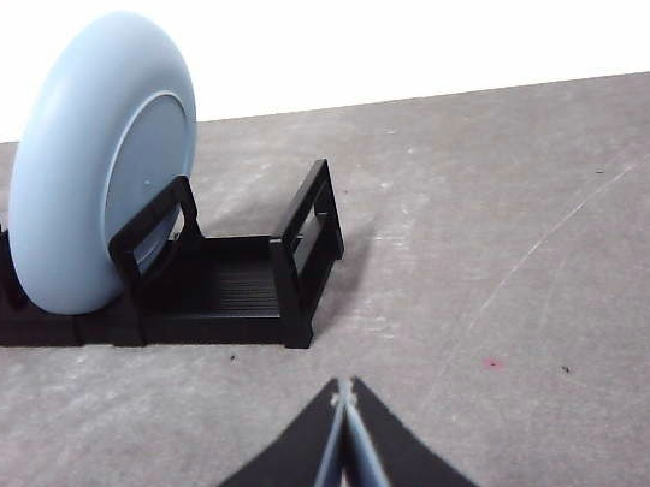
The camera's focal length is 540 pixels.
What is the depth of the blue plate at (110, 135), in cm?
32.1
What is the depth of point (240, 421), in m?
0.296
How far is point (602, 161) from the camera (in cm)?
48.2
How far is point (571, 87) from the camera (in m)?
0.666
